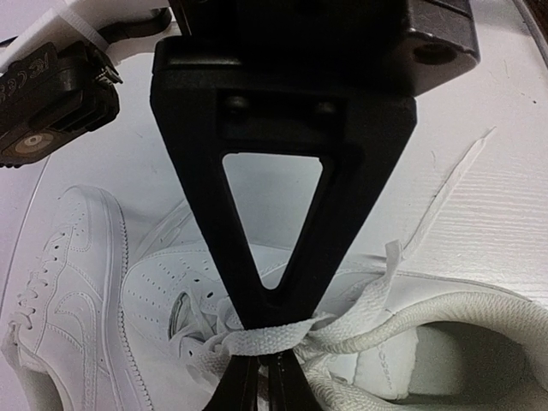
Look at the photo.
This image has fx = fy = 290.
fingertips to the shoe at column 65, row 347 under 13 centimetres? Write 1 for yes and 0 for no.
0

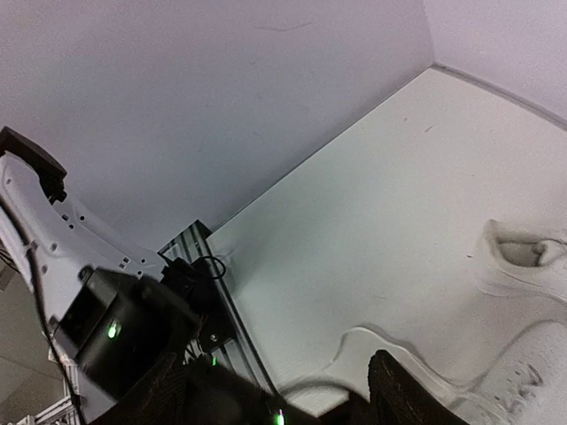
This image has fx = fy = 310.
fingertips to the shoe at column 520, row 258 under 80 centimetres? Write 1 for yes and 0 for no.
1

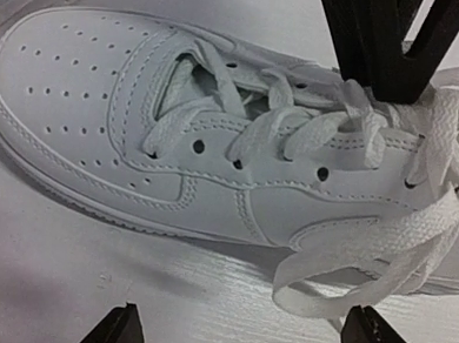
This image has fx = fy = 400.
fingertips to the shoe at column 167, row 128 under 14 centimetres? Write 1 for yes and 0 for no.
1

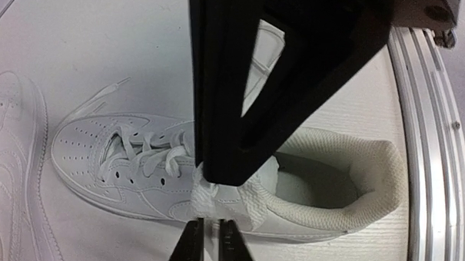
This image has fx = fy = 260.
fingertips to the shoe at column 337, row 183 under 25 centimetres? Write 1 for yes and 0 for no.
1

